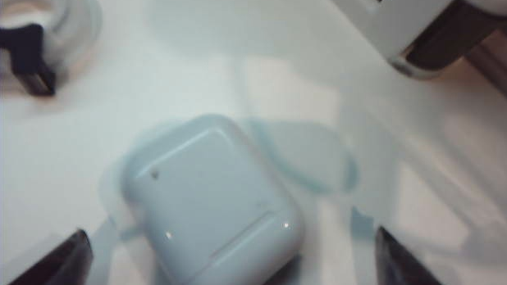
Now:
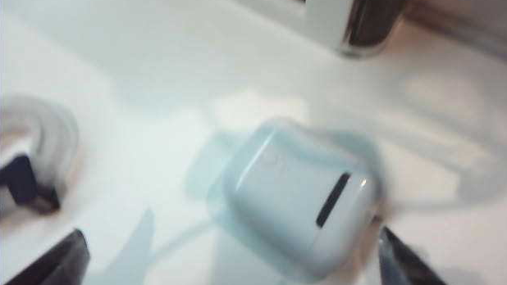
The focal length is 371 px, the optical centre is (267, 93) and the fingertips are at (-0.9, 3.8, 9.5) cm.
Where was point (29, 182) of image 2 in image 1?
[34, 56]
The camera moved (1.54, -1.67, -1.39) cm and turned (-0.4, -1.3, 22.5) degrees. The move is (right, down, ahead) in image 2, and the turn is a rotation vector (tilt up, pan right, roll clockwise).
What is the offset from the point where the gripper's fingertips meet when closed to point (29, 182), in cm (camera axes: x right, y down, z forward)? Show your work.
Match in image 1: (34, 56)
Lens distortion: small
With the camera's turn undone = (34, 56) rotated by (0.4, 1.3, -22.5) degrees = (48, 143)
Parallax in y = 143 − 182 = -39 px
Pixels from centre = 143 − 93 = 50 px
Depth = (focal length × move down − pixels from centre × move ahead) / parallax = (371 × (-1.67) − 50 × (-1.39)) / (-39) = (-619.57 − (-69.5)) / (-39) = -550.07 / (-39) = 14.1 cm
Right of the camera = (x − centre x) × depth / focal length = (29 − 267) × 14.1 / 371 = -9.0 cm
Down from the camera = (y − centre y) × depth / focal length = (182 − 93) × 14.1 / 371 = 3.4 cm
Offset = (right, down, depth) − fingertips = (-9.0, 3.4, 14.1) − (-0.9, 3.8, 9.5) = (-8.1, -0.4, 4.6) cm
Between the fingers? no
